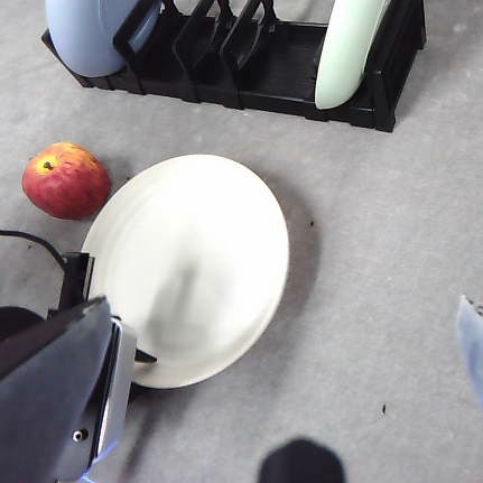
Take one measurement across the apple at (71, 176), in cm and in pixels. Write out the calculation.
Physical span ≈ 7.0 cm
Opposite edges: (40, 208), (93, 155)
Span in pixels = √((93 − 40)² + (208 − 155)²) = 75 px
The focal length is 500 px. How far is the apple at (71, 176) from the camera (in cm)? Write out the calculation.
Distance from the camera = focal length × physical span / span in pixels = 500 × 7.0 / 75 = 46.7 cm
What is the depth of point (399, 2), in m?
0.44
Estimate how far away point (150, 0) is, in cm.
54.9
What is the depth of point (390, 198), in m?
0.44
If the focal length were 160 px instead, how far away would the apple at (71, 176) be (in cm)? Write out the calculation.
Distance from the camera = focal length × physical span / span in pixels = 160 × 7.0 / 75 = 14.9 cm
